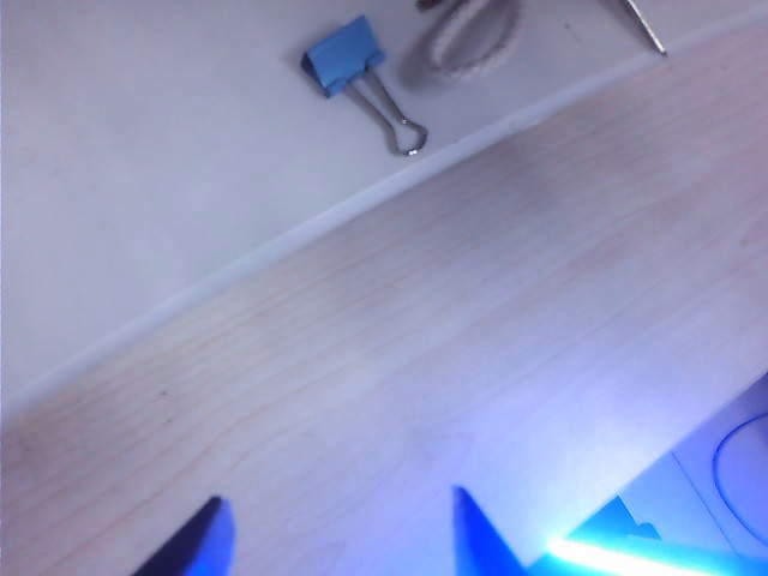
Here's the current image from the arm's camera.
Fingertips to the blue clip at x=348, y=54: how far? 5.9 inches
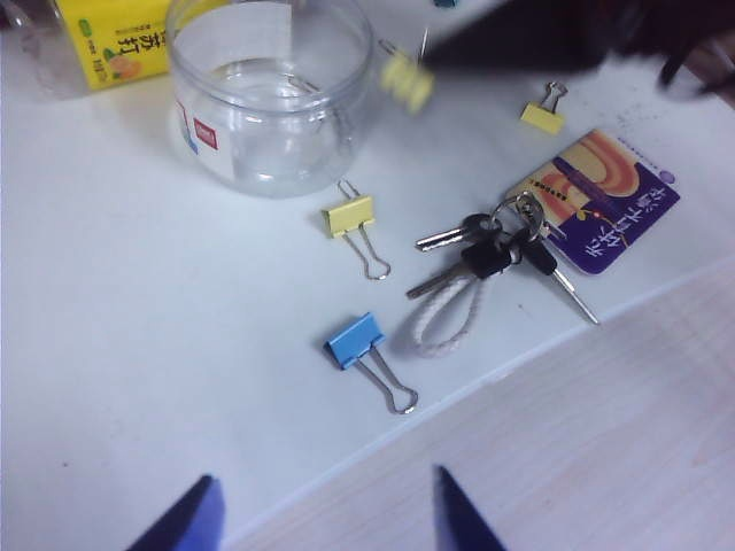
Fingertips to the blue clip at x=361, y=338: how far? 5.8 inches
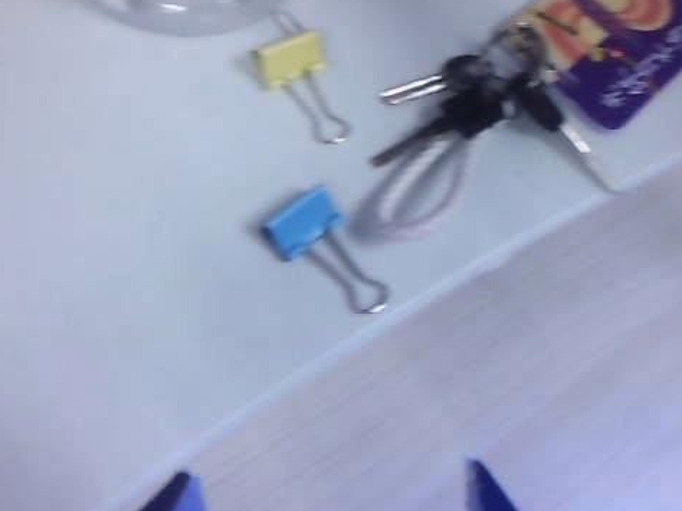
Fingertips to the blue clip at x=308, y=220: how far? 5.6 inches
